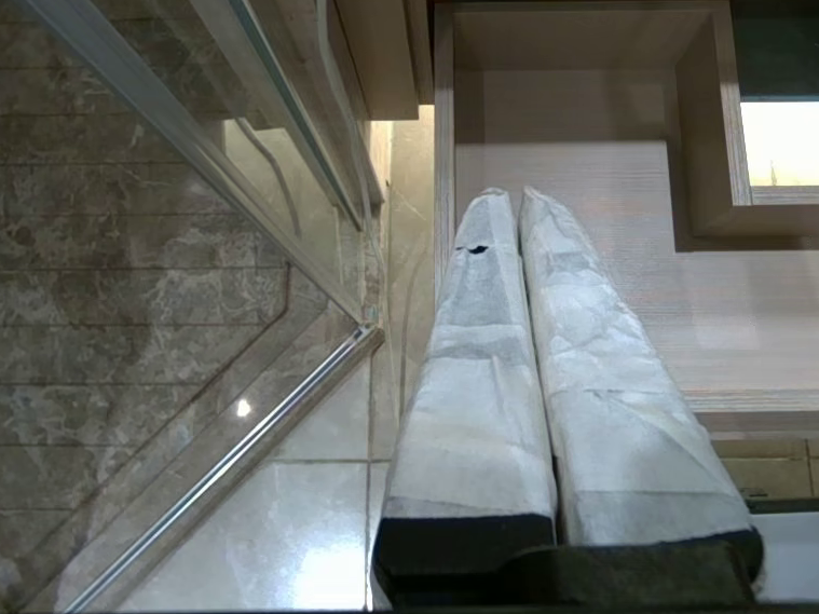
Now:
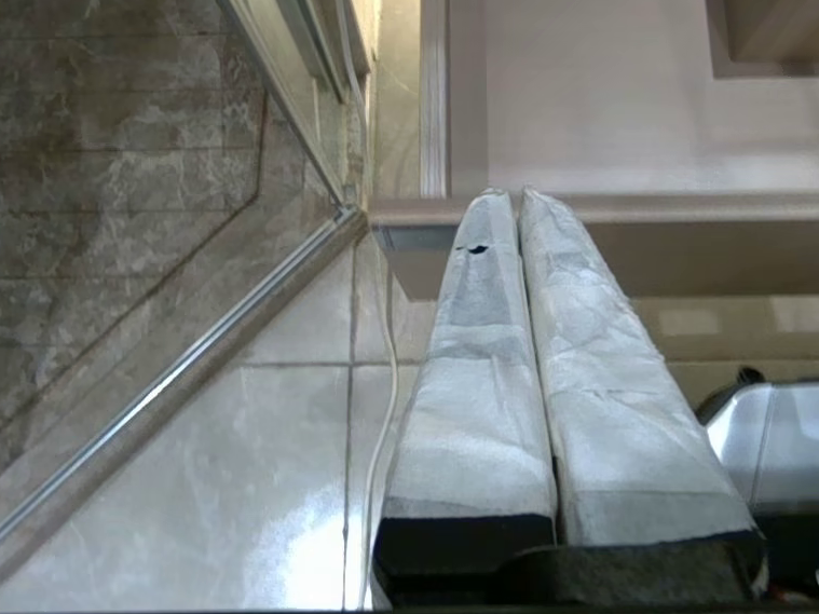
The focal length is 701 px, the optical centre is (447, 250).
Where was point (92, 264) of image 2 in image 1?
[143, 373]
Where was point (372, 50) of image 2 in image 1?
[385, 180]
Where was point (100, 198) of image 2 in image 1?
[149, 312]
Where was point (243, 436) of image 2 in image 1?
[276, 525]
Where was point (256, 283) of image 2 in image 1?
[287, 391]
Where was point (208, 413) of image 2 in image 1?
[246, 505]
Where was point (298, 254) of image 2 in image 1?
[323, 366]
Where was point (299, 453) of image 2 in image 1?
[324, 540]
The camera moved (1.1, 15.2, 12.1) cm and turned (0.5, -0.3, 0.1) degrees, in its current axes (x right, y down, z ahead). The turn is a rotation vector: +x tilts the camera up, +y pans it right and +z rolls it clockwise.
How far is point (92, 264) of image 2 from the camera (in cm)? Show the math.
Same point in image 1: (143, 373)
Lens distortion: small
Corrected for the turn = (143, 373) rotated by (-0.5, 0.3, -0.1) degrees = (147, 380)
Shift in y = 380 - 264 = 116 px
Pixels from centre = 380 - 250 = 130 px
Depth = (focal length * move down - pixels from centre * move ahead) / shift = (701 * 15.2 - 130 * 12.1) / 116 = (10655.2 - 1573) / 116 = 9082.2 / 116 = 78.3 cm
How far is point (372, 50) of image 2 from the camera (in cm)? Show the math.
Same point in image 1: (385, 180)
Lens distortion: small
Corrected for the turn = (385, 180) rotated by (-0.5, 0.3, -0.1) degrees = (389, 186)
Shift in y = 186 - 50 = 136 px
Pixels from centre = 186 - 250 = -64 px
Depth = (focal length * move down - pixels from centre * move ahead) / shift = (701 * 15.2 - (-64) * 12.1) / 136 = (10655.2 - (-774.4)) / 136 = 11429.6 / 136 = 84.0 cm
